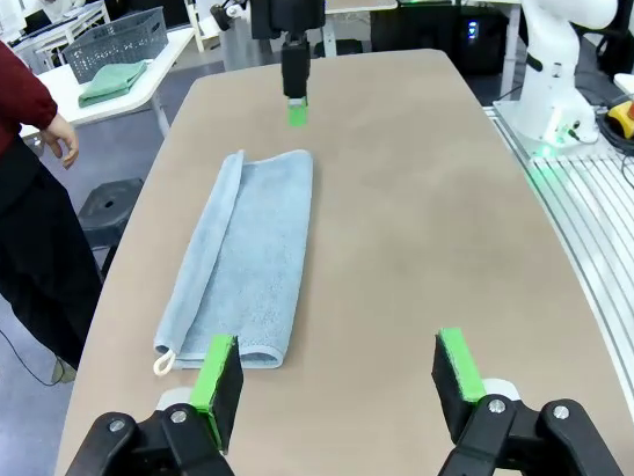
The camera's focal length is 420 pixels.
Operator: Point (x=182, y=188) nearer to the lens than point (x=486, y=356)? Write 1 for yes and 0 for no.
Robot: 0
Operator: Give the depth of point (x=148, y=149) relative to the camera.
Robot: 96.6 in.
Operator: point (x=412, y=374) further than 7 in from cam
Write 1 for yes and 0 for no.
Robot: 1
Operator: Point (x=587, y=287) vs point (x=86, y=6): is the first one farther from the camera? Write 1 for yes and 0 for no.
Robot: 0
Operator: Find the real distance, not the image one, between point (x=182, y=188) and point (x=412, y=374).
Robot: 17.9 in.
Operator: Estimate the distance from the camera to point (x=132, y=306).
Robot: 19.4 in.
